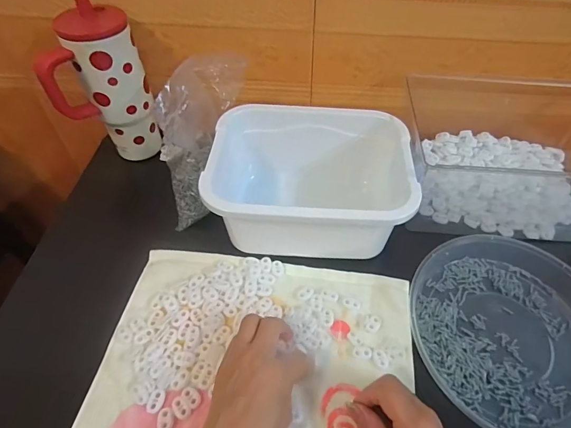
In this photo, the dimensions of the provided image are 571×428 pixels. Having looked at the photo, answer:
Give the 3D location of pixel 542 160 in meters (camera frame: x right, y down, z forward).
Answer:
(0.418, -0.087, 0.570)

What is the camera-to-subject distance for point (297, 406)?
1.266 ft

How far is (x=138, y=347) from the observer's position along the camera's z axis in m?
0.426

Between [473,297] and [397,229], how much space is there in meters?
0.130

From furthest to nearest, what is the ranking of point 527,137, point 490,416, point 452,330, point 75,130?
point 75,130
point 527,137
point 452,330
point 490,416

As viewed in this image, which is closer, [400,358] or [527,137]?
[400,358]

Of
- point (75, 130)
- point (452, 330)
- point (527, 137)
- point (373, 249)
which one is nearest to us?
point (452, 330)

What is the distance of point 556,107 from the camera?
566mm

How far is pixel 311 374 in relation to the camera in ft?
1.326

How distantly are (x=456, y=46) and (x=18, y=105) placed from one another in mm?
774

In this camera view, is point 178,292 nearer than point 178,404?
No

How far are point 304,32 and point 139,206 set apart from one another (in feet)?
1.367

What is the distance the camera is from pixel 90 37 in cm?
47.9

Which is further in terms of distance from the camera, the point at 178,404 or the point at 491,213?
the point at 491,213

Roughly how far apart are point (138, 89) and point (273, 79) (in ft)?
0.644

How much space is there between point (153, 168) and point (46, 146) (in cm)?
23.2

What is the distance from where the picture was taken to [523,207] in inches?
20.81

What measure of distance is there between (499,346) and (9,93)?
88.6cm

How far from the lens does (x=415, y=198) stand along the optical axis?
0.405m

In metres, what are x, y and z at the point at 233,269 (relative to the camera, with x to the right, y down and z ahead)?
(-0.065, 0.070, 0.486)

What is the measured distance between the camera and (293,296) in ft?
1.520

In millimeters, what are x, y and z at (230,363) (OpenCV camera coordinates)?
(-51, 142, 366)

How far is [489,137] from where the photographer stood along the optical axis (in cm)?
58.0
